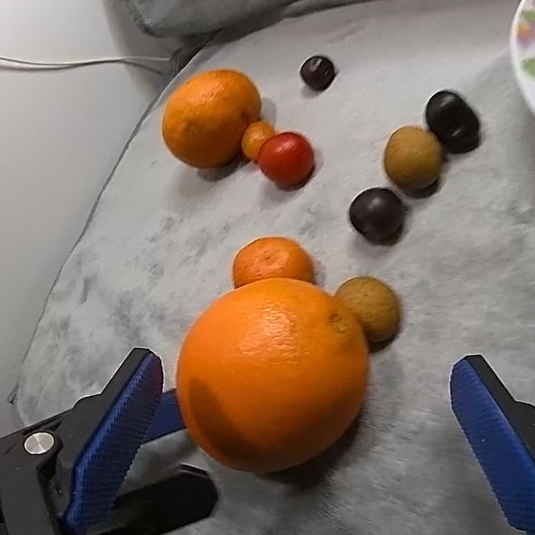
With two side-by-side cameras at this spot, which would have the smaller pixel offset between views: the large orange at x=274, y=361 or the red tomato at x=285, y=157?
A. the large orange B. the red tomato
B.
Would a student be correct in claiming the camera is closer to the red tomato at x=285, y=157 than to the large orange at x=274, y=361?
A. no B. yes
A.
